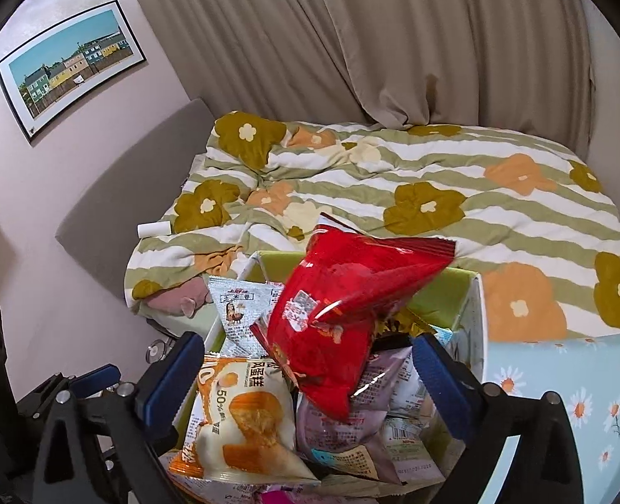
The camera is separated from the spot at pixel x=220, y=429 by 12.3 centimeters.
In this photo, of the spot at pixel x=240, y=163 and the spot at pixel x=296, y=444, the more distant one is the spot at pixel x=240, y=163.
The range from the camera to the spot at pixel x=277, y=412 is 14.3 centimeters.
